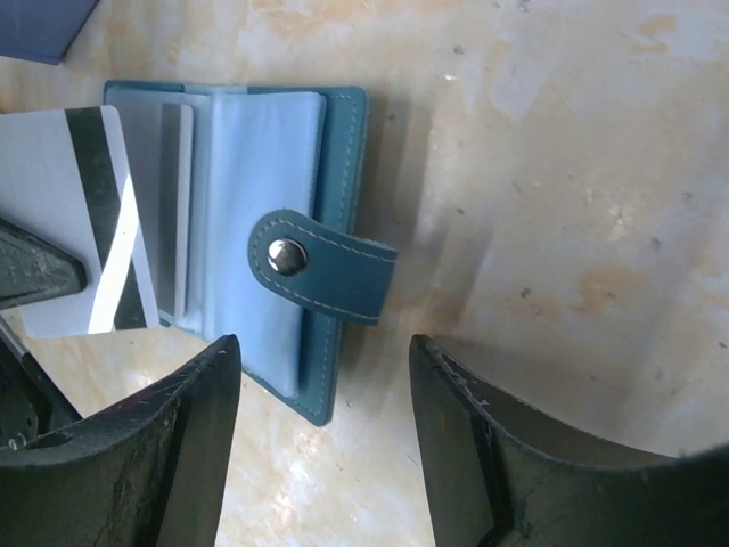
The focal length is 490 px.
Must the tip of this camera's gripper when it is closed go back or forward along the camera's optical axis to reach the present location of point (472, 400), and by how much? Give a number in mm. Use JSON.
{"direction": "back", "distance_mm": 54}

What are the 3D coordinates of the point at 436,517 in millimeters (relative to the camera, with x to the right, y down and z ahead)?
(16, 56, 112)

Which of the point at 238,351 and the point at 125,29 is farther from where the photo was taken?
the point at 125,29

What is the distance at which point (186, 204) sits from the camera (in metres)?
0.189

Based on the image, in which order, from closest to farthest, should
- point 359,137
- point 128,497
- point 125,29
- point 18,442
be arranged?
point 128,497, point 359,137, point 125,29, point 18,442

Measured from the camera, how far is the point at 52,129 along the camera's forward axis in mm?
172

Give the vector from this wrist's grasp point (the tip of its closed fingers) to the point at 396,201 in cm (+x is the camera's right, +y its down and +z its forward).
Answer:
(2.2, -4.4, 0.3)

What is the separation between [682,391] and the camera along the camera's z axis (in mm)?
116

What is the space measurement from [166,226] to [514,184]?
5.41 inches

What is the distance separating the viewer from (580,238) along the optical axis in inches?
4.90

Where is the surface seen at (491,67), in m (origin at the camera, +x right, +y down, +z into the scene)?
(0.033, -0.054, 0.131)

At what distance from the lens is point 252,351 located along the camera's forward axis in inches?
6.67

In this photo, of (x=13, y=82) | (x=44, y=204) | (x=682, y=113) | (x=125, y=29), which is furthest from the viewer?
(x=13, y=82)

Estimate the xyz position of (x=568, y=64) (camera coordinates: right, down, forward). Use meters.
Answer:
(0.049, -0.050, 0.121)

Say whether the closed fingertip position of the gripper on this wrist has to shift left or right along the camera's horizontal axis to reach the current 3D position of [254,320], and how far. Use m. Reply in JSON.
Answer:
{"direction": "left", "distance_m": 0.026}

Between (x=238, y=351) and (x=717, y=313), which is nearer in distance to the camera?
(x=717, y=313)

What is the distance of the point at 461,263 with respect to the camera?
0.467ft

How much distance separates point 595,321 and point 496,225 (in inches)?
1.37

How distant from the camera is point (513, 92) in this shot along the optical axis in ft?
0.423

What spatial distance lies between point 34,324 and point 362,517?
15.0cm

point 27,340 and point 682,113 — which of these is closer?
point 682,113

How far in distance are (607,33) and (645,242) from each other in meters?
0.049

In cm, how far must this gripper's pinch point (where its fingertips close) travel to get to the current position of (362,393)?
3.0

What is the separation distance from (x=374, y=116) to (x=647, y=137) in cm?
7.4

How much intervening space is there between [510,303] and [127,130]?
0.564 ft

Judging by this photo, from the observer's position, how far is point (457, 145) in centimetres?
13.9

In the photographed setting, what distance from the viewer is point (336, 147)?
0.137 meters
